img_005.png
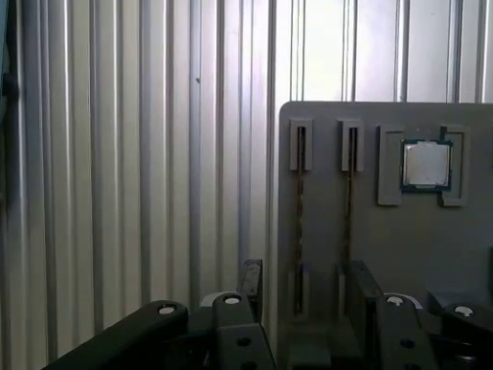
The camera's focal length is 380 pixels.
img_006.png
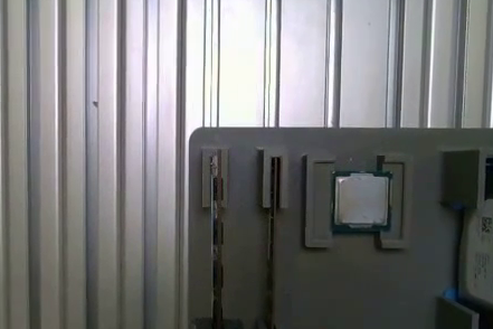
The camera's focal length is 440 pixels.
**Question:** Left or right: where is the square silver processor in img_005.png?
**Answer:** right

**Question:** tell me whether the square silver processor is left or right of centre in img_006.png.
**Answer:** right

